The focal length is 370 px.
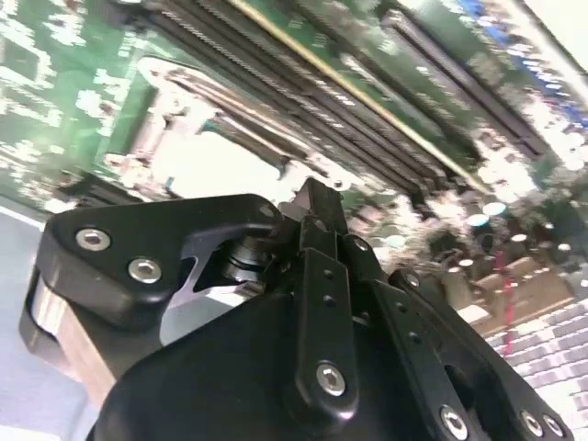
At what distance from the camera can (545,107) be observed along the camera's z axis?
14.6 cm

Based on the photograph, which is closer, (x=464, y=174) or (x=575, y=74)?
(x=575, y=74)

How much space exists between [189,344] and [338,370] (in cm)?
2.8

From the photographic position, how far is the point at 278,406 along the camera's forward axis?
6.3 cm

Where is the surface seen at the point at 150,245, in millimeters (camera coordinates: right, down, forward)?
(-31, 6, 80)

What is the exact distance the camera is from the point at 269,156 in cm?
16.4

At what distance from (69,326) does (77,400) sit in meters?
0.129

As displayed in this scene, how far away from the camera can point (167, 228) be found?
0.286 feet

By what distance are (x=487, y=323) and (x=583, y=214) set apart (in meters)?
0.075

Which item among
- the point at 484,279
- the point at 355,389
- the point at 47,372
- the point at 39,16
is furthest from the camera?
the point at 484,279

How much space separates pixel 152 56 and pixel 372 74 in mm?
85

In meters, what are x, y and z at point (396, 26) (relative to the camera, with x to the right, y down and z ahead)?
(0.034, -0.063, 0.119)

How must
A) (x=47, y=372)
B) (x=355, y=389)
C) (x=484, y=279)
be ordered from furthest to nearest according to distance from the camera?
(x=484, y=279), (x=47, y=372), (x=355, y=389)

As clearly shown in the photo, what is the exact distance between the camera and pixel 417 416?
6.5 cm

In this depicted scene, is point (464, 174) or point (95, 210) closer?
point (95, 210)

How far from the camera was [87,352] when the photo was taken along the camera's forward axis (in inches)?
2.69

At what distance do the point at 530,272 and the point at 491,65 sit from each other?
0.387ft

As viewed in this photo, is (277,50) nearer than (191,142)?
Yes

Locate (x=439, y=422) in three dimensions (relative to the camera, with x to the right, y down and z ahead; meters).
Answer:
(0.026, 0.036, 0.063)

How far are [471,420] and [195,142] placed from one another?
138 millimetres

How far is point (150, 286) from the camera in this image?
7.1cm

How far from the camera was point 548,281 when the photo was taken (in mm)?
186

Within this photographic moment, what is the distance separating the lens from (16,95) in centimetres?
15.5
